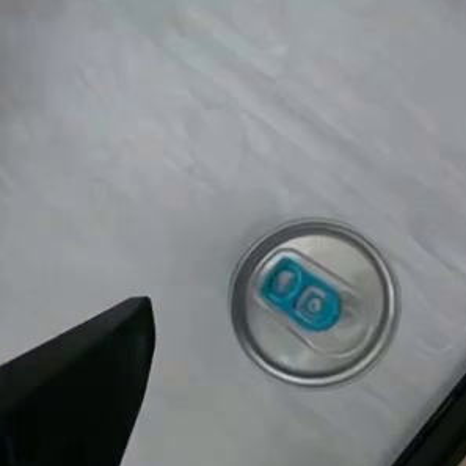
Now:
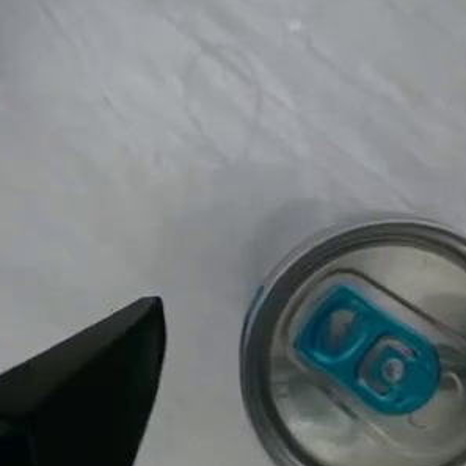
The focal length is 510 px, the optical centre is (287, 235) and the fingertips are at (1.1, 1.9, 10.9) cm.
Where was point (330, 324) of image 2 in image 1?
[279, 279]
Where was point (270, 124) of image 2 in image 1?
[253, 159]
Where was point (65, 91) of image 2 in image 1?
[94, 135]
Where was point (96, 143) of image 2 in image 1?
[118, 174]
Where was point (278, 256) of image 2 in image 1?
[247, 246]
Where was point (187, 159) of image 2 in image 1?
[189, 185]
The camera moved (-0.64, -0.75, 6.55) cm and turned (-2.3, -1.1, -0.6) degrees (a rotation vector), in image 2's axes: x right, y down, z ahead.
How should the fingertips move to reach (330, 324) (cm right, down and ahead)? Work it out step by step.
In image 1: (279, 279)
Lens distortion: small
Without the rotation = (279, 279) rotated by (2.3, 1.1, 0.6) degrees = (288, 258)
Shift in y = 258 - 324 = -66 px
Pixels from centre = 258 - 235 = 23 px
Depth = (focal length × move down - pixels from centre × move ahead) / shift = (510 × (-0.75) - 23 × 6.55) / (-66) = (-382.5 - 150.65) / (-66) = -533.15 / (-66) = 8.1 cm
Right of the camera = (x - centre x) × depth / focal length = (330 - 287) × 8.1 / 510 = 0.7 cm
Down from the camera = (y - centre y) × depth / focal length = (324 - 235) × 8.1 / 510 = 1.4 cm
From the fingertips = (right, down, depth) - fingertips = (0.7, 1.4, 8.1) - (1.1, 1.9, 10.9) = (-0.4, -0.5, -2.8) cm
If I closed now, would that point be between the fingertips? maybe
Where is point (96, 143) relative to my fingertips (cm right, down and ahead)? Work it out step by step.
In image 1: (118, 174)
Lens distortion: small
Without the rotation = (118, 174) rotated by (2.3, 1.1, 0.6) degrees = (129, 152)
Shift in x = 129 - 96 = 33 px
Pixels from centre = 129 - 287 = -158 px
Depth = (focal length × move right - pixels from centre × move ahead) / shift = (510 × (-0.64) - (-158) × 6.55) / 33 = (-326.4 - (-1034.9)) / 33 = 708.5 / 33 = 21.5 cm
Right of the camera = (x - centre x) × depth / focal length = (96 - 287) × 21.5 / 510 = -8.1 cm
Down from the camera = (y - centre y) × depth / focal length = (143 - 235) × 21.5 / 510 = -3.9 cm
From the fingertips = (right, down, depth) - fingertips = (-8.1, -3.9, 21.5) - (1.1, 1.9, 10.9) = (-9.2, -5.8, 10.6) cm
If I closed now, would that point be between the fingertips? no
